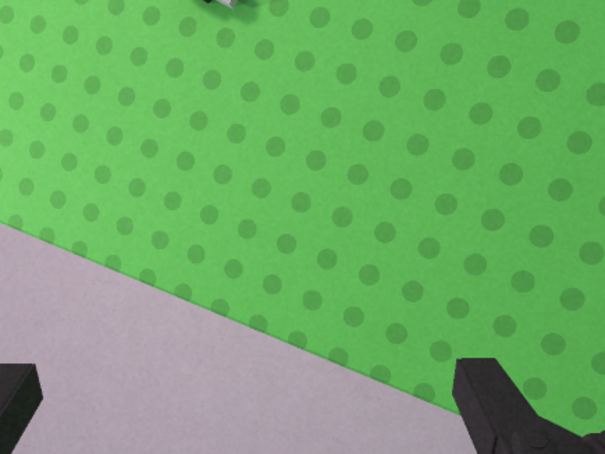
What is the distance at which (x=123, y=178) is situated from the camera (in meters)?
0.312

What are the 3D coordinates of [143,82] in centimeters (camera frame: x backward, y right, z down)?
(-31.0, -8.7, -7.8)

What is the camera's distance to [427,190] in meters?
0.279

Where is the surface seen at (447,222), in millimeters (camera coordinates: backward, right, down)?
(-277, 69, -2)

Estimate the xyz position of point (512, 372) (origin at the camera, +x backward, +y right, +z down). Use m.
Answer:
(-0.270, 0.099, 0.069)

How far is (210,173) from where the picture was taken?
30.1 cm

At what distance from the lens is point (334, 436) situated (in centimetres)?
119.4

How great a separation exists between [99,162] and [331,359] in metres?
0.168

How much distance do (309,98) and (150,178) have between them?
0.096 metres

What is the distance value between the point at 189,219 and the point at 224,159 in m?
0.037

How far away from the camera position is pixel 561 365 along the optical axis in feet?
0.872

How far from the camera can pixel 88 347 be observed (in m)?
1.315

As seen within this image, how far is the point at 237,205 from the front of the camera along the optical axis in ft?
0.978

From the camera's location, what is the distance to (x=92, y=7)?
31.6 centimetres

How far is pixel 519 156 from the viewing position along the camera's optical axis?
0.271 meters
